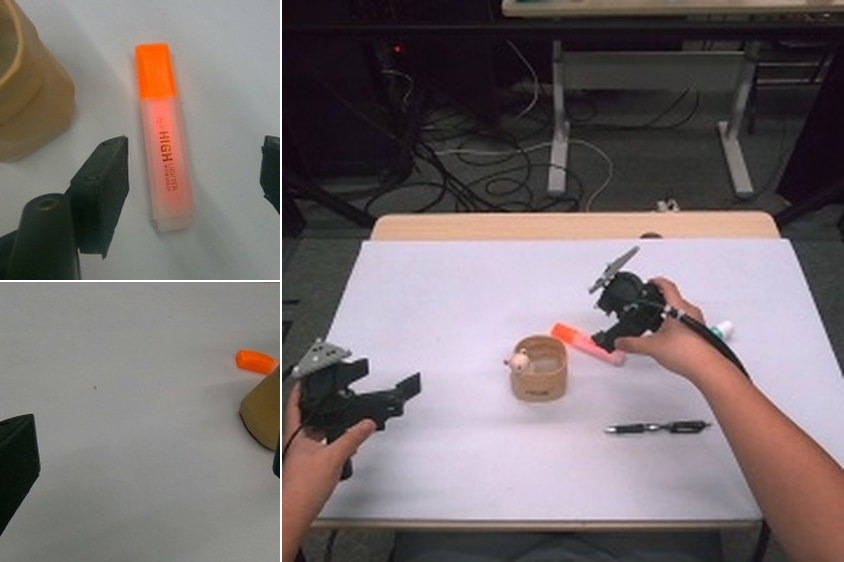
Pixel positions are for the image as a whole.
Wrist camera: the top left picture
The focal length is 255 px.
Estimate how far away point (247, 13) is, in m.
0.20
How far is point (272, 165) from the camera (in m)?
0.09
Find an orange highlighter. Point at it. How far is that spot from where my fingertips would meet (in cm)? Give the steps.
Where the fingertips would meet: at (192, 154), depth ≈ 11.2 cm
Orange highlighter: at (167, 141), depth ≈ 15.4 cm
Ahead = object depth − fingertip depth = 15.4 − 11.2 = 4.2 cm
Right of the fingertips ≈ -1.2 cm
Down from the fingertips ≈ -0.5 cm
Straight-line distance = √(ahead² + right² + down²) = √(4.2² + (-1.2)² + (-0.5)²) = 4.4 cm
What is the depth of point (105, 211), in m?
0.07
